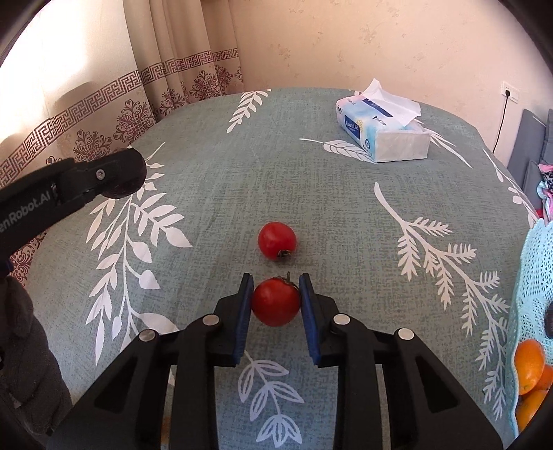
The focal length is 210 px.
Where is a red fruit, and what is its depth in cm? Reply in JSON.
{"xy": [277, 241], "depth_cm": 15.1}
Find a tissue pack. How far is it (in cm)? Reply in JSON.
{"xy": [367, 120], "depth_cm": 21.8}
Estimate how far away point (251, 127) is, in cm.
32.4
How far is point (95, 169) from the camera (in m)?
0.073
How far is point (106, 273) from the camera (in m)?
0.174
